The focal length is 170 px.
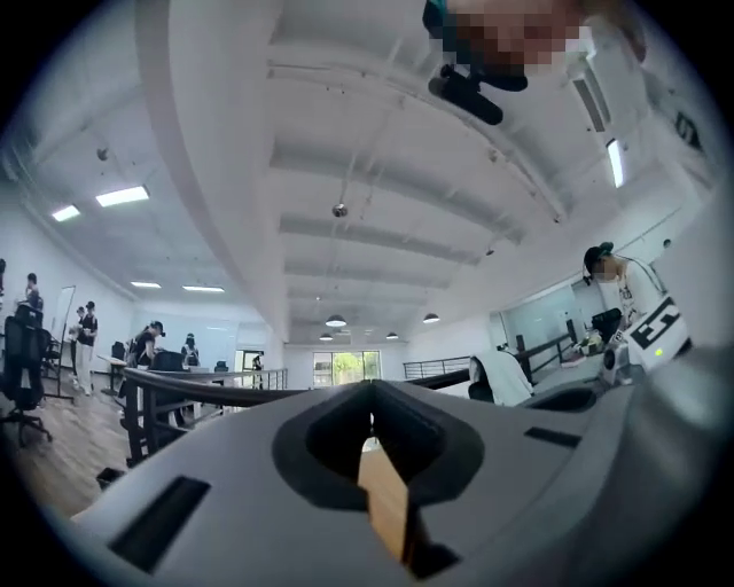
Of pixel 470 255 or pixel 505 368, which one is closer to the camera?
pixel 505 368

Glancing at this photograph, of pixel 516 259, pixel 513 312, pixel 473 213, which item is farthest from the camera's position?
pixel 513 312

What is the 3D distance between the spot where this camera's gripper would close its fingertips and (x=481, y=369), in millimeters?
1007

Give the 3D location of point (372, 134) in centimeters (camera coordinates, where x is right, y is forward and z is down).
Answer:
(6.1, 172.4, -203.8)

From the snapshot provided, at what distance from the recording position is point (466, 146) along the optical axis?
1786 millimetres

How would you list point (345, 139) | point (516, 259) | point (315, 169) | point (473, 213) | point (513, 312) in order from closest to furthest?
point (345, 139), point (315, 169), point (473, 213), point (516, 259), point (513, 312)

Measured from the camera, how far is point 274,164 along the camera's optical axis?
1836 millimetres

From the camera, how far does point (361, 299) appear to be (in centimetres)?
595.9

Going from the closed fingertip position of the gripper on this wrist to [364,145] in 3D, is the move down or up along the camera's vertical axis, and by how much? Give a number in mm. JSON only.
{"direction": "up", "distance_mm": 2035}

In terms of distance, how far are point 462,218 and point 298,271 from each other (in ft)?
13.20

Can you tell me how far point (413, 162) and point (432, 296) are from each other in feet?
15.78

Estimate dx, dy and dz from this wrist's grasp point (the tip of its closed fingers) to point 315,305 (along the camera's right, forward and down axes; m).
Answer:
(-1.764, 5.672, 0.291)

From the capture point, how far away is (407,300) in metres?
6.37

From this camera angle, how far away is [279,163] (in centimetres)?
185.7

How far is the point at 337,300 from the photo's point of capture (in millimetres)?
5771

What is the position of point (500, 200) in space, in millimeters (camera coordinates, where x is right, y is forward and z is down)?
(2599, 2636, -1868)

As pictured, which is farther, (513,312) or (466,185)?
(513,312)

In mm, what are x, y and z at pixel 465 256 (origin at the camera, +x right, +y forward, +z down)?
(2732, 4414, -1102)

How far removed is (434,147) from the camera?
1.87 meters

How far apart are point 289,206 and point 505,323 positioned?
682.3 centimetres

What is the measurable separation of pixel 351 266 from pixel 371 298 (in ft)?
5.63

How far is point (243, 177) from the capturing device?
132.8cm

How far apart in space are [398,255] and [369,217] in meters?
1.40

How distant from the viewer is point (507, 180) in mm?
2195

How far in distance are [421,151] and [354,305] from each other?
4.95 metres

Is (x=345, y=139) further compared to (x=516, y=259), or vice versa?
(x=516, y=259)

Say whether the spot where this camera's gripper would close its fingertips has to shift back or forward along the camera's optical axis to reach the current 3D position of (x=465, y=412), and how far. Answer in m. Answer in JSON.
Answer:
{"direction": "back", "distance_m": 0.051}
